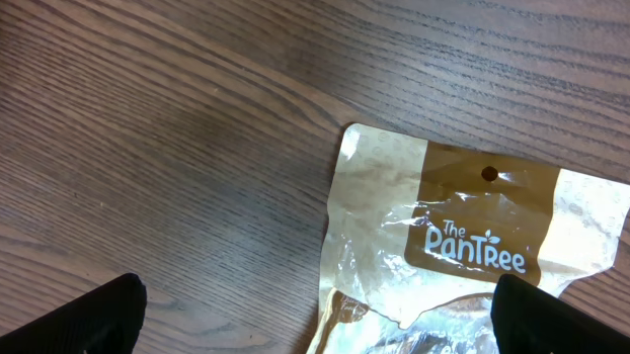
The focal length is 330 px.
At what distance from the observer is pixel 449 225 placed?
0.17 m

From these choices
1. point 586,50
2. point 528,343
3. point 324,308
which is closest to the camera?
point 528,343

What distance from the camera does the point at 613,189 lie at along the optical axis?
0.17 meters

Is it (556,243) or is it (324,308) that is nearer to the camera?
(556,243)

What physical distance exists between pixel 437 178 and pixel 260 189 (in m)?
0.10

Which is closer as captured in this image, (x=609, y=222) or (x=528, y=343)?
(x=528, y=343)

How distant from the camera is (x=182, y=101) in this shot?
186 mm

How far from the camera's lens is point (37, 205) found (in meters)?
0.21

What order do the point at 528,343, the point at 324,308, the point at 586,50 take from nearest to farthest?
the point at 528,343, the point at 586,50, the point at 324,308

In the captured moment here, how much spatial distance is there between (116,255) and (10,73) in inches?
4.85

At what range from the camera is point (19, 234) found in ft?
0.70

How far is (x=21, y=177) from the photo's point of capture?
204 millimetres

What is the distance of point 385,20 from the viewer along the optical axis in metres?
0.17

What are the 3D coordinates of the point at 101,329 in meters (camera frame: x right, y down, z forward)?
(-0.048, 0.034, 0.073)

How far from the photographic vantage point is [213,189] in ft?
0.65

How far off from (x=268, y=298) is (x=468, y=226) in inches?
5.14

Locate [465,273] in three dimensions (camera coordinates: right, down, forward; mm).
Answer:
(80, 52, 175)

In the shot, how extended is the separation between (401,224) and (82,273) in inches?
8.33

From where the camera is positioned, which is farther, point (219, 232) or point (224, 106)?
point (219, 232)

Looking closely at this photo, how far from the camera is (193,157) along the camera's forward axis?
0.19 meters

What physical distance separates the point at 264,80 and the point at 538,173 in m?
0.16

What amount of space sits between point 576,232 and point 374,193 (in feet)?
0.35

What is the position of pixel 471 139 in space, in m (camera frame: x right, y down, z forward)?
(0.086, -0.021, 0.181)
